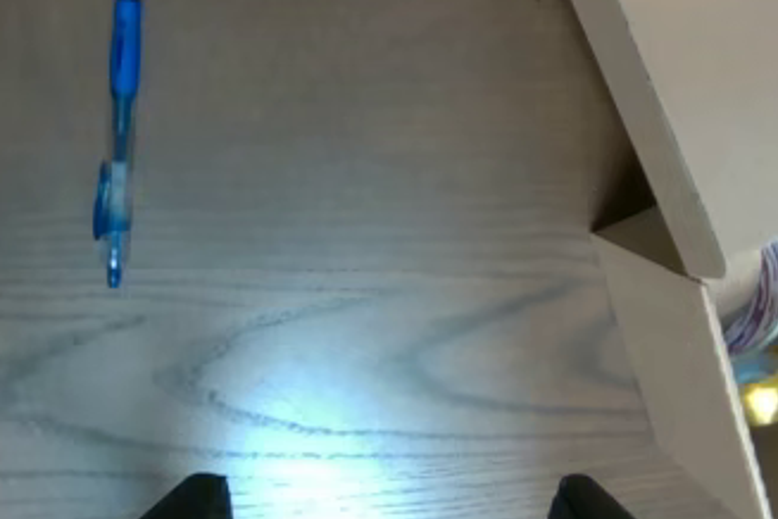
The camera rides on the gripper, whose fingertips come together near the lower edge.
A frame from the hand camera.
Q: How far left or right of the fingertips is the blue pen at (110, 208), in centimetres? Tell me briefly.
A: It's 12.3 cm to the left.
Q: what's the forward distance to the blue pen at (110, 208) from the fingertips along the gripper's pointing direction
I need it in centimetres. Tell me briefly.
A: The blue pen at (110, 208): 25.0 cm.
